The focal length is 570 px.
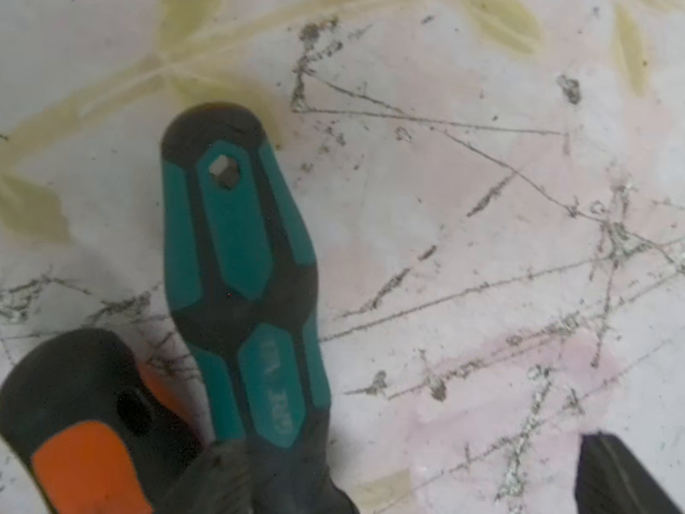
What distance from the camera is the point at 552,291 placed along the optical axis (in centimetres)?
17.3

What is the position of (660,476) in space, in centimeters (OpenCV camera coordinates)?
(10.8, 6.8, 19.6)

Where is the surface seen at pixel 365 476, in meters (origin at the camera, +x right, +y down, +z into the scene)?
(0.008, 0.056, 0.175)

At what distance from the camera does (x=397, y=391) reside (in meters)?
0.171

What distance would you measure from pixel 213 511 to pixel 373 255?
0.280 feet

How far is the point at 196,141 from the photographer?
121 millimetres

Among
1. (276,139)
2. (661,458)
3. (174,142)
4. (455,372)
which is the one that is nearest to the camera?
(174,142)

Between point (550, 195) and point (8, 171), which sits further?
point (550, 195)

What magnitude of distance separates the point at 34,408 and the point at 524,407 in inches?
5.04

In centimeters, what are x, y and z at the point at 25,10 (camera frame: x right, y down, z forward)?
(-7.2, -5.4, 13.3)

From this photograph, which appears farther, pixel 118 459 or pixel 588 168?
pixel 588 168

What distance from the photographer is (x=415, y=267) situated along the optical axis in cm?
16.4

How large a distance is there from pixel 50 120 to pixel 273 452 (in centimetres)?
8.8

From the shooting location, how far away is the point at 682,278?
18.1 centimetres

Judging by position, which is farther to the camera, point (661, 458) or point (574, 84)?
point (661, 458)

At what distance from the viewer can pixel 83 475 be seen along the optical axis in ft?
0.420

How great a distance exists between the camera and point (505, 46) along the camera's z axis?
154 millimetres

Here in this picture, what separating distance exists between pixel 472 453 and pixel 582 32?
0.123 m

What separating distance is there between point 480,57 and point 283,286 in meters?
0.081

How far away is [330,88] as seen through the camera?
0.149 m

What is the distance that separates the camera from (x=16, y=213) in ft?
0.471

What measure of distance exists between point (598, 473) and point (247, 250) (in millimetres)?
75

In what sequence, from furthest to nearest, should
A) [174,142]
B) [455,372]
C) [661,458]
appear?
[661,458] → [455,372] → [174,142]
